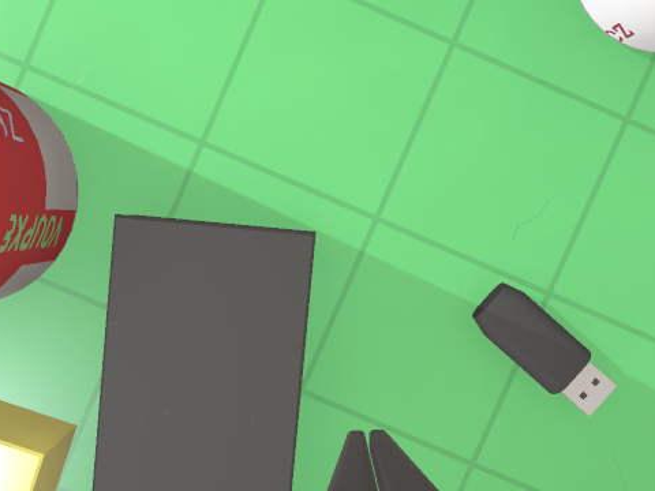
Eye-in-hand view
Q: How far is the box seen at 202,356 from where the picture was taken (inches)? Roughly is fine. Number only.
A: 7
Q: what is distance of the plug seen at 542,347 to the camera
Measure in inches. Roughly is fine. Number only.
A: 7
Q: how far the box seen at 202,356 from the plug seen at 542,347
Measure in inches. Roughly is fine. Number only.
A: 4
Q: the depth at the block seen at 3,450 (inches)? Roughly is fine. Number only.
A: 7
Q: From where this photo was taken, how far away is the spot at 7,113 (inches)? Roughly is fine. Number only.
A: 6
Q: Estimate, in the real 3D scene, the distance from the spot at 610,449 to the block seen at 3,450. Measure in inches. Roughly is fine. Number only.
A: 7
Q: What distance separates the spot at 143,0 from the camera (inches)? Roughly is fine. Number only.
A: 8
